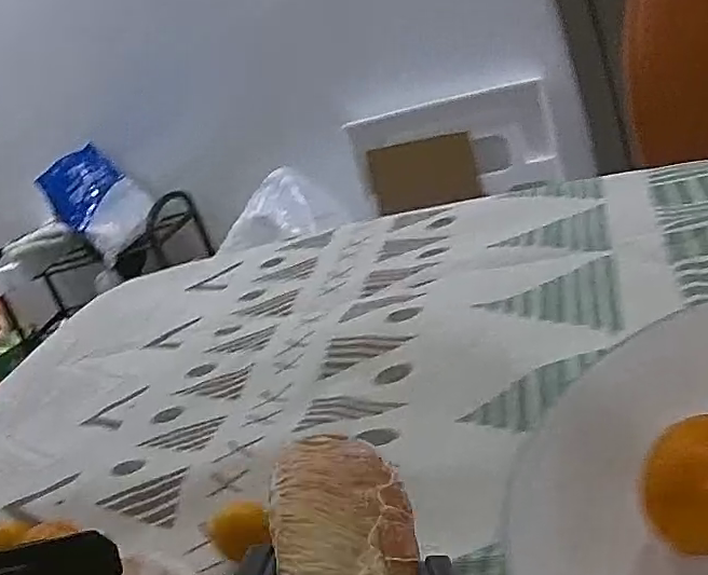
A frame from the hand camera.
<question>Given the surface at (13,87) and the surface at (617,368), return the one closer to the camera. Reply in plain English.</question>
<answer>Pretty sure it's the surface at (617,368).</answer>
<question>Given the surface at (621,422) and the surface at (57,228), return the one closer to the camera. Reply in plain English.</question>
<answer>Pretty sure it's the surface at (621,422).</answer>
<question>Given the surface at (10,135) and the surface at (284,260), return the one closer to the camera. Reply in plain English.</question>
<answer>Pretty sure it's the surface at (284,260).</answer>
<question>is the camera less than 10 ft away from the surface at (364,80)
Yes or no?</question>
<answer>yes</answer>
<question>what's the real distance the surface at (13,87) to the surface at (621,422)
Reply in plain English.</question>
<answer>7.1 ft or so.</answer>
